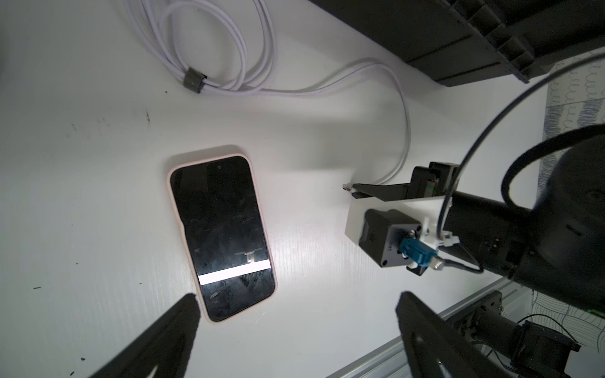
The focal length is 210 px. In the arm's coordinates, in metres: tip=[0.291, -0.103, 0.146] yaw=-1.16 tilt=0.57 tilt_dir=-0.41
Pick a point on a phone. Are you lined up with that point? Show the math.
Phone: at (222, 235)
Spot straight below the gripper: (244, 227)
Error right in the picture ≈ -0.021 m
Error up in the picture ≈ -0.005 m
Picture right, in the arm's axes = (cos(yaw), sin(yaw)) = (cos(-1.16), sin(-1.16)) = (0.399, -0.917)
Picture up, in the arm's axes = (-sin(yaw), cos(yaw)) = (0.917, 0.399)
Move = error right × picture right + error up × picture up = -0.021 × (0.399, -0.917) + (-0.005) × (0.917, 0.399) = (-0.013, 0.017) m
Target = tip + move = (0.291, -0.103) + (-0.013, 0.017) = (0.278, -0.086) m
Length of the move = √((-0.013)² + 0.017²) = 0.021 m
Lined up (within 0.02 m)? 0.021 ≥ 0.02, so no
